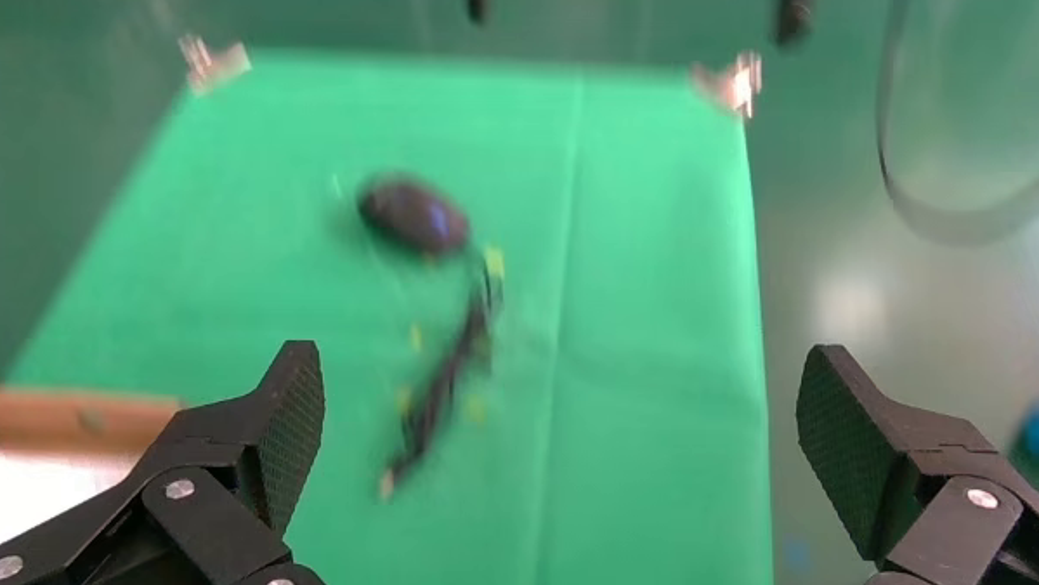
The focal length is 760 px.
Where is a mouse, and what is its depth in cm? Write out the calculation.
Pixel: (413, 216)
Edge pixels: (361, 190), (467, 242)
Apparent span = √((467 − 361)² + (242 − 190)²) = 118 px
Physical span ≈ 10.1 cm
Depth = focal length × physical span ÷ apparent span = 760 × 10.1 ÷ 118 = 65.1 cm
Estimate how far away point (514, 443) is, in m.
0.529
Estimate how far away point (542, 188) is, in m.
0.681
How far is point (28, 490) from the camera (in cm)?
51.5
